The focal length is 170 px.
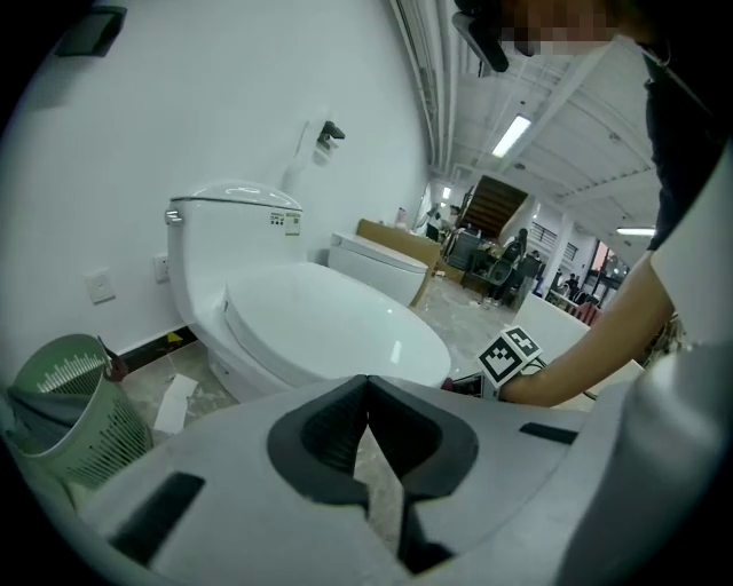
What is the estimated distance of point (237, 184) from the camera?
0.32 metres

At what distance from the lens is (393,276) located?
1.07 m

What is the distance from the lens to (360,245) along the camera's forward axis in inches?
42.66

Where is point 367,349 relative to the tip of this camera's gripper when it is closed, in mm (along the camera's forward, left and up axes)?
(150, 7, -37)

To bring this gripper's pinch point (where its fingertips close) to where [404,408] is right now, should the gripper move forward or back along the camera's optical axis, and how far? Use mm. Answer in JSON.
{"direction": "back", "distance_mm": 38}

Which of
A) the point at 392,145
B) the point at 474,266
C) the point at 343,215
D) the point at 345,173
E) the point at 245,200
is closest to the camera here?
the point at 245,200

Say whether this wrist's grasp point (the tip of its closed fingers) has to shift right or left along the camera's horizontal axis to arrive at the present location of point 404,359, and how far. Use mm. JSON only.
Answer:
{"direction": "right", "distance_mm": 54}

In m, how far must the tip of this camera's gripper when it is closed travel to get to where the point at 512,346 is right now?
0.23

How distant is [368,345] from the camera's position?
0.27m

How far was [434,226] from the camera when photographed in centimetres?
374.0

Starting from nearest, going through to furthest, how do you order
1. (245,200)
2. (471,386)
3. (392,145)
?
1. (471,386)
2. (245,200)
3. (392,145)

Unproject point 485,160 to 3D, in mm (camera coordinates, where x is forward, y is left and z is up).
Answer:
(2651, -2459, 2730)

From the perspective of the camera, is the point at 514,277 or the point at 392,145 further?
the point at 514,277

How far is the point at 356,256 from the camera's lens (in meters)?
1.12

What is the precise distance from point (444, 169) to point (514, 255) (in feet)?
8.73

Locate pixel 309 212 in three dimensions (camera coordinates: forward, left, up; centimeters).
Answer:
(102.1, 36.4, 51.1)

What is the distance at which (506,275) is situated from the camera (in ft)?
8.79

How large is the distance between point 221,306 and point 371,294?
14.12 inches

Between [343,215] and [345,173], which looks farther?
[343,215]

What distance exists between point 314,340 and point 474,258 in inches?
165.49

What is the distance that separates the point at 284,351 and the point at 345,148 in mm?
1358

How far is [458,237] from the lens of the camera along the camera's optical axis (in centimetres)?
368.8

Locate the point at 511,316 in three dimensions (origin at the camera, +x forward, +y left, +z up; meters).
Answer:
(2.555, -2.596, -0.444)

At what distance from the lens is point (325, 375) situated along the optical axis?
194 millimetres

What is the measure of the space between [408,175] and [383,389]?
10.336 feet

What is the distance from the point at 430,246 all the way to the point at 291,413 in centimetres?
161.7

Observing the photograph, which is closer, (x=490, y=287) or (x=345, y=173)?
(x=345, y=173)
